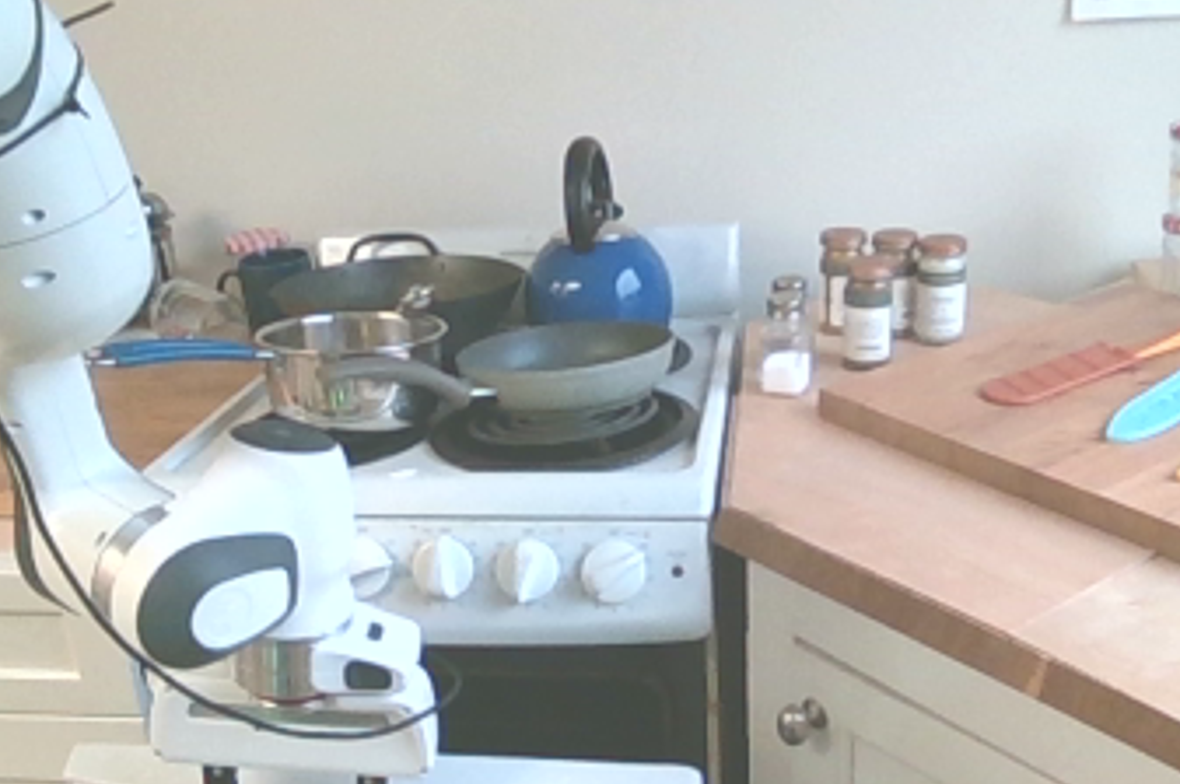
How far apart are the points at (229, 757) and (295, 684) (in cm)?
10.0
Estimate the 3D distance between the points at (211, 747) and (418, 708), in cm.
15.3
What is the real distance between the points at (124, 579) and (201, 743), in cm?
20.2
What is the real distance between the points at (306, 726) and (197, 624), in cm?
17.4
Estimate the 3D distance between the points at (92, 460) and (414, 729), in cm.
27.9
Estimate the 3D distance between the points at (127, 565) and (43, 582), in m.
0.093
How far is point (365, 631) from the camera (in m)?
0.929
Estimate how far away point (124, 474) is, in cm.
87.8
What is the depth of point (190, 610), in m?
0.796
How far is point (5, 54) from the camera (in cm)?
53.5
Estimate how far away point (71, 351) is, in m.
0.708
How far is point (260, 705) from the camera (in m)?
0.944
